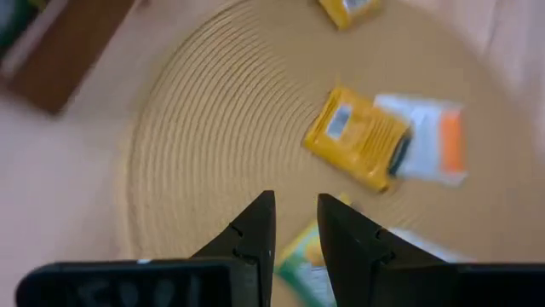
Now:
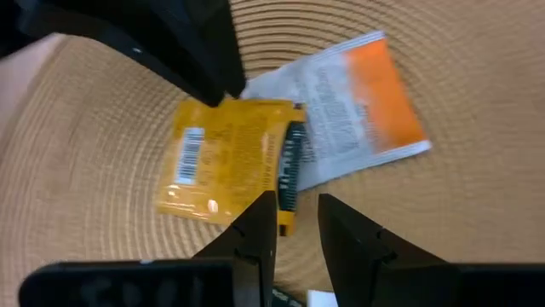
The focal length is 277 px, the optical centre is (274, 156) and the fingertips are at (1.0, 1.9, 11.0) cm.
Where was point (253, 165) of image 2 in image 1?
[378, 146]
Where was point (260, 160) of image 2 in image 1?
[383, 145]
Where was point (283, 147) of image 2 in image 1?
[398, 145]
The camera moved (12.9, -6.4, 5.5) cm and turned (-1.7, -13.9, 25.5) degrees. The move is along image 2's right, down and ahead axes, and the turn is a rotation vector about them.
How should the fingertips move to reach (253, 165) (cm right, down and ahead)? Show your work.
In image 1: (378, 146)
Lens distortion: small
Corrected for the turn = (378, 146) rotated by (1.7, 13.9, -25.5) degrees = (443, 70)
Parallax in x = 443 - 253 = 190 px
Pixels from centre = 443 - 274 = 169 px
Depth = (focal length × move right - pixels from centre × move ahead) / parallax = (277 × 12.9 - 169 × 5.5) / 190 = (3573.3 - 929.5) / 190 = 2643.8 / 190 = 13.9 cm
Right of the camera = (x - centre x) × depth / focal length = (253 - 274) × 13.9 / 277 = -1.1 cm
Down from the camera = (y - centre y) × depth / focal length = (165 - 156) × 13.9 / 277 = 0.5 cm
From the fingertips = (right, down, depth) - fingertips = (-1.1, 0.5, 13.9) - (1.0, 1.9, 11.0) = (-2.1, -1.4, 2.9) cm
If I closed now, would that point be between the fingertips? no
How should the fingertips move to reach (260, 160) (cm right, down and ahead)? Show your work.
In image 1: (383, 145)
Lens distortion: small
Corrected for the turn = (383, 145) rotated by (1.7, 13.9, -25.5) degrees = (448, 67)
Parallax in x = 448 - 260 = 188 px
Pixels from centre = 448 - 274 = 174 px
Depth = (focal length × move right - pixels from centre × move ahead) / parallax = (277 × 12.9 - 174 × 5.5) / 188 = (3573.3 - 957) / 188 = 2616.3 / 188 = 13.9 cm
Right of the camera = (x - centre x) × depth / focal length = (260 - 274) × 13.9 / 277 = -0.7 cm
Down from the camera = (y - centre y) × depth / focal length = (160 - 156) × 13.9 / 277 = 0.2 cm
From the fingertips = (right, down, depth) - fingertips = (-0.7, 0.2, 13.9) - (1.0, 1.9, 11.0) = (-1.7, -1.7, 2.9) cm
If I closed now, would that point be between the fingertips? no
